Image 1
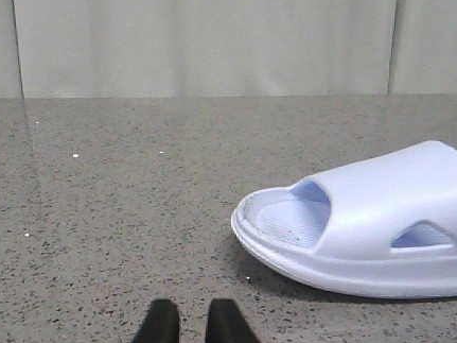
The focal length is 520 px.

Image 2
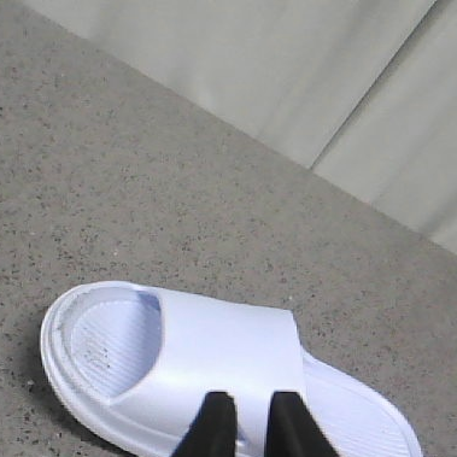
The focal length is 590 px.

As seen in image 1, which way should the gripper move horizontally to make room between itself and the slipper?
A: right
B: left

B

